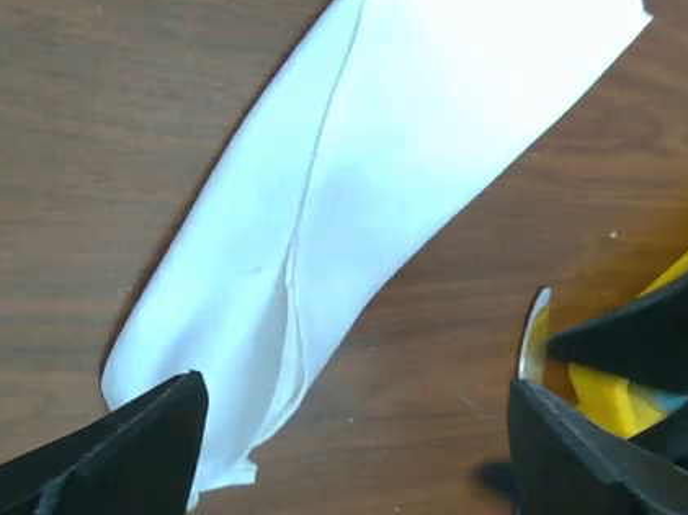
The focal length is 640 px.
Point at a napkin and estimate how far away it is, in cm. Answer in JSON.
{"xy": [497, 0], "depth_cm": 40.8}
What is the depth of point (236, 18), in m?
0.33
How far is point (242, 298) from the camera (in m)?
0.35
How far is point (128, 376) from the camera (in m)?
0.33
